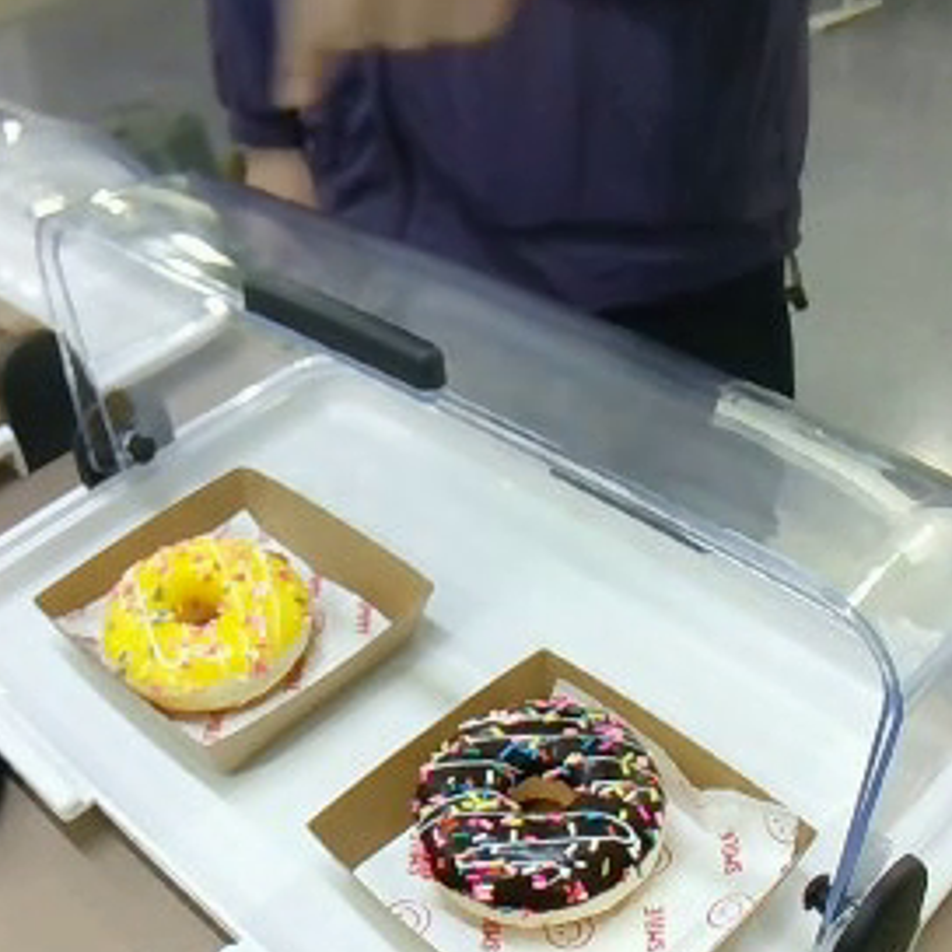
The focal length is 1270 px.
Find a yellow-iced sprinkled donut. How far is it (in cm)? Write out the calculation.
Location: (211, 617)
Opposite edges: (106, 624), (309, 624)
Size in pixels = 309 - 106 = 203 px
Physical size ~ 9.1 cm
Depth = focal length * physical size / size in pixels = 1270 * 9.1 / 203 = 56.9 cm
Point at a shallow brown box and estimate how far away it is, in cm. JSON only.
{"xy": [288, 516], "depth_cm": 61.4}
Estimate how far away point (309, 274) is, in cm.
46.1
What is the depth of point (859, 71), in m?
3.317
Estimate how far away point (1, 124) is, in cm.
64.0
